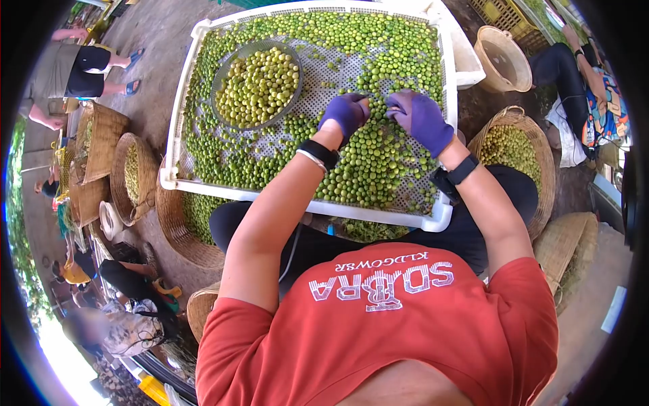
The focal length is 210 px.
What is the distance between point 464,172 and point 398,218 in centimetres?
17.8

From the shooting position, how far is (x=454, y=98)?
0.373 metres

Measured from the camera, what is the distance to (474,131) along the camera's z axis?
2.214 feet

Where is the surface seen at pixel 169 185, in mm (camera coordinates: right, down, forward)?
(-467, -39, 505)

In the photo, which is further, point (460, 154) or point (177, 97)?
point (177, 97)

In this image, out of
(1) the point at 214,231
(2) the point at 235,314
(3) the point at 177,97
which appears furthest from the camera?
(3) the point at 177,97

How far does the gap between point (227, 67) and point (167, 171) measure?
36.2 cm

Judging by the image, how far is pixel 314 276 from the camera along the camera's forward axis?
10.01 inches

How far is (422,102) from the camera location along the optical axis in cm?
28.7

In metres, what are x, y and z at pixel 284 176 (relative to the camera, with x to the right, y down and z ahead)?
(-0.058, -0.033, 0.306)

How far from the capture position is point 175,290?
1.002m

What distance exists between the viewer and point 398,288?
0.707 feet

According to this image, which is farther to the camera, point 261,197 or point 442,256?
point 261,197

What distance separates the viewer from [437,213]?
423 millimetres

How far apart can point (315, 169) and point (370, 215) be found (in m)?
0.178

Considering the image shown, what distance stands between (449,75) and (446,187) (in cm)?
28.9

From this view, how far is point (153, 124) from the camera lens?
36.40 inches

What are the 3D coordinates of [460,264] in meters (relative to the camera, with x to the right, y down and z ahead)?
(0.176, 0.084, 0.214)

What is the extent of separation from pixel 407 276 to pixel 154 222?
143.5 cm

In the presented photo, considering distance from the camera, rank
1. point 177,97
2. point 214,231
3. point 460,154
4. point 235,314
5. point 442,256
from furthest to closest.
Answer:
point 177,97, point 214,231, point 460,154, point 442,256, point 235,314

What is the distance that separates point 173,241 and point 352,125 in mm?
932

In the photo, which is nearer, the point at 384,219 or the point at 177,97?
the point at 384,219

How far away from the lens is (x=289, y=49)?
424 mm
